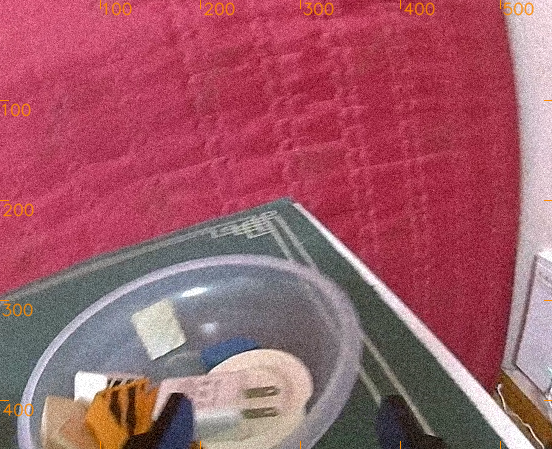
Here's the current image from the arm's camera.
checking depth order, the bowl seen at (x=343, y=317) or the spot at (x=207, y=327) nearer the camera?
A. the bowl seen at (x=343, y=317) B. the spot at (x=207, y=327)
A
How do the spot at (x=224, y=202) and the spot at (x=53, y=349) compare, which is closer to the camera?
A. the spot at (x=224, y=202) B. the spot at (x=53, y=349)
B
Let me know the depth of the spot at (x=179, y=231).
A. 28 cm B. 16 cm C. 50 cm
C
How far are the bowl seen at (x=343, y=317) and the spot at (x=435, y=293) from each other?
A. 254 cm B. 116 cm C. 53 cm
C
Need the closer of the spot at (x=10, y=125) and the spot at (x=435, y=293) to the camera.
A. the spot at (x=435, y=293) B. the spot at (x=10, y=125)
B
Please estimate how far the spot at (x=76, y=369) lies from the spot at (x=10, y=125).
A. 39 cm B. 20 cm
A
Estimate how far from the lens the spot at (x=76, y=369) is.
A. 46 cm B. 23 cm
B
